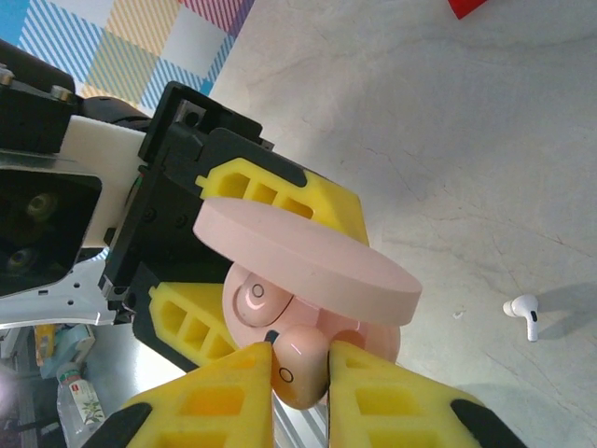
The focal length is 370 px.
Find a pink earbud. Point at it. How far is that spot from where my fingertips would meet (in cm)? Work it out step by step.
Where the fingertips would meet: at (300, 363), depth ≈ 9.3 cm
Pink earbud: at (262, 301), depth ≈ 11.1 cm
Forward = object depth - fingertip depth = 11.1 - 9.3 = 1.8 cm
Right of the fingertips ≈ -1.1 cm
Down from the fingertips ≈ -1.2 cm
Distance = √(forward² + right² + down²) = √(1.8² + (-1.1)² + (-1.2)²) = 2.4 cm
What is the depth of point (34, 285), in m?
0.114
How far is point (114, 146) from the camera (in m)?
0.139
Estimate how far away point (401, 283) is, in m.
0.084
